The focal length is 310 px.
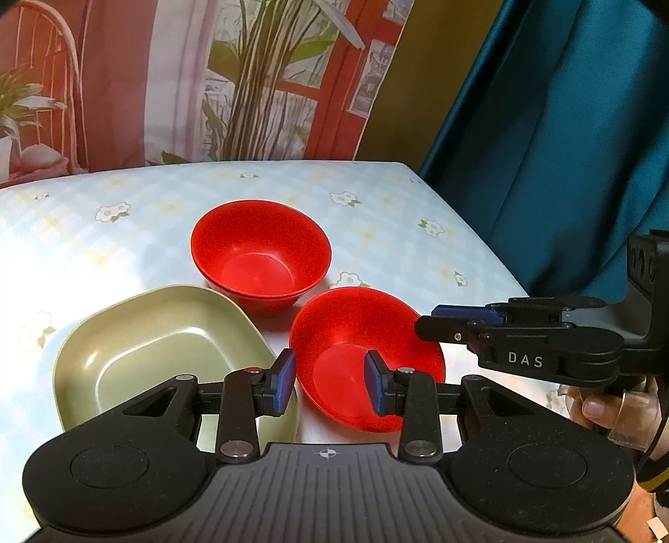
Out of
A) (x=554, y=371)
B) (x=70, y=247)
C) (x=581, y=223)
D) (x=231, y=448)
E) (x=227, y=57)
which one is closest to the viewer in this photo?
(x=231, y=448)

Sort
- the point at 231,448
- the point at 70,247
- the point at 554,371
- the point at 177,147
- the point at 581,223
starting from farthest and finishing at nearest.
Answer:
the point at 177,147, the point at 581,223, the point at 70,247, the point at 554,371, the point at 231,448

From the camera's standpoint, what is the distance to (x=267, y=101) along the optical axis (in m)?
0.444

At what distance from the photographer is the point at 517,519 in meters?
0.034

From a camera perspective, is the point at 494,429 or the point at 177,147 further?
the point at 177,147

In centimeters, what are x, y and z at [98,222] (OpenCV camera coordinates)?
(-26.4, -6.9, 28.2)

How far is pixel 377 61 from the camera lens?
437 millimetres

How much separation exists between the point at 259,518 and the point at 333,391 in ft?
0.590

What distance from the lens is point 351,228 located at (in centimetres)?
39.6

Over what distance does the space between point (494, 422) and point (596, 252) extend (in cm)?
43.0

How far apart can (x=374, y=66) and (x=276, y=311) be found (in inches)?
17.91

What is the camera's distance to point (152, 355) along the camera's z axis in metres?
0.208

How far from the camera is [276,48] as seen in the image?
1.220ft

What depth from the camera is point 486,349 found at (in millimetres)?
163

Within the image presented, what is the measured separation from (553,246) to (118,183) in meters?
0.627

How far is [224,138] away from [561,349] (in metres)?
0.535

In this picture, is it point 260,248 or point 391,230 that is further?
point 391,230

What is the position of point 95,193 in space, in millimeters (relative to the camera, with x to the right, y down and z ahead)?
(-304, -117, 312)

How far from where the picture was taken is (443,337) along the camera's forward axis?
0.692ft

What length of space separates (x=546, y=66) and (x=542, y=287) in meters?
0.369

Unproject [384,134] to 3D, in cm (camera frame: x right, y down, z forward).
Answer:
(11.4, -30.4, 58.4)

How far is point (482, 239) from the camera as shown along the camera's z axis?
0.485 meters

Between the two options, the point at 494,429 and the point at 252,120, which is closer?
the point at 494,429
